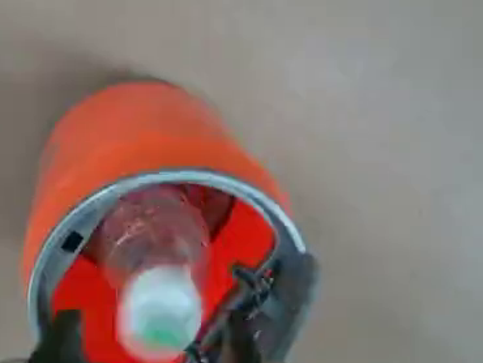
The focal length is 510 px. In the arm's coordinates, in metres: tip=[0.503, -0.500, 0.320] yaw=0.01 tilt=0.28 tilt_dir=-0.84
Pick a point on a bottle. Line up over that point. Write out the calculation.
Bottle: at (152, 234)
Spot straight below the gripper: (110, 111)
Gap right in the picture ≈ 0.011 m
Gap up in the picture ≈ -0.015 m
Picture right, in the arm's axes = (cos(yaw), sin(yaw)) = (cos(0.01), sin(0.01)) = (1.000, 0.010)
Picture up, in the arm's axes = (-sin(yaw), cos(yaw)) = (-0.010, 1.000)
Move = gap right × picture right + gap up × picture up = 0.011 × (1.000, 0.010) + (-0.015) × (-0.010, 1.000) = (0.011, -0.015) m
Goal = tip + move = (0.503, -0.500) + (0.011, -0.015) = (0.514, -0.515) m
Length of the move = √(0.011² + (-0.015)²) = 0.019 m
Lined up to begin with (within 0.02 m)? 0.019 < 0.02, so yes
